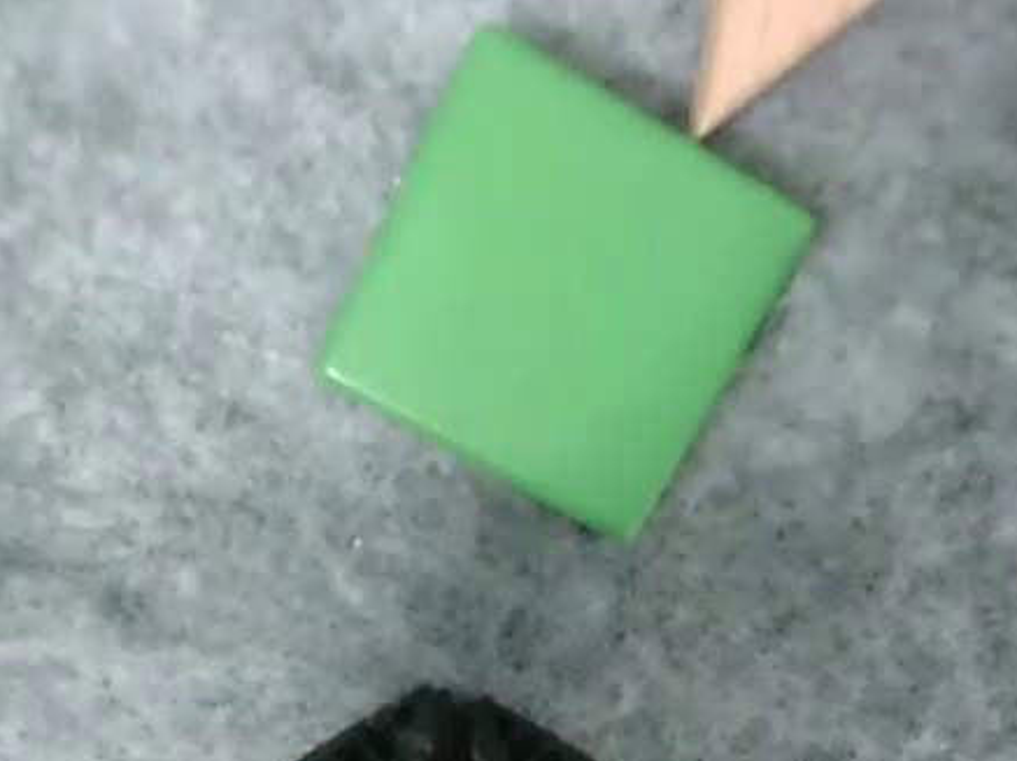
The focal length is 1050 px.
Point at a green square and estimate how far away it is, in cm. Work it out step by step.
Position in the image: (571, 275)
Edge pixels: (463, 455), (654, 119)
Apparent span = sqrt((654 - 463)**2 + (455 - 119)**2) = 386 px
Actual span ~ 3.4 cm
Depth = focal length * actual span / apparent span = 1050 * 3.4 / 386 = 9.2 cm
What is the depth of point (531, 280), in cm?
9.6
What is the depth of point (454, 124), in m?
0.09
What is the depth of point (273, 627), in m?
0.11
